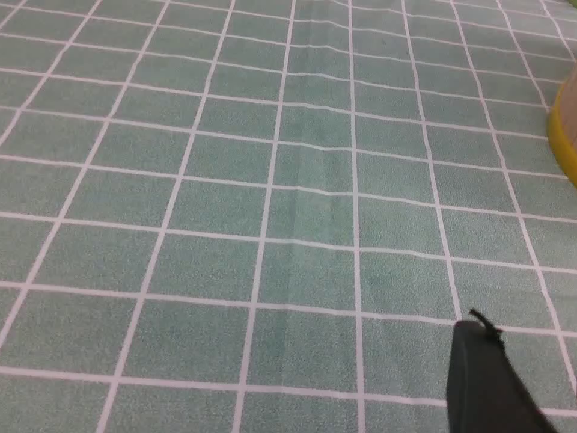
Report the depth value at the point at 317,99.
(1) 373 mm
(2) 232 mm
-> (1) 373 mm
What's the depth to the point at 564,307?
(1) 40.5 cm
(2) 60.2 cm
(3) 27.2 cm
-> (3) 27.2 cm
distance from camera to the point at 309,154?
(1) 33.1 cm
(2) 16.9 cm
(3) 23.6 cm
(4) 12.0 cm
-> (1) 33.1 cm
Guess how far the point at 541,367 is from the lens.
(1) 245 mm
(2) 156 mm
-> (1) 245 mm
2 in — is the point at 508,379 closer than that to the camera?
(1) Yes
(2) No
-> (2) No
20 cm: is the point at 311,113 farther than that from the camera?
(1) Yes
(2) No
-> (1) Yes
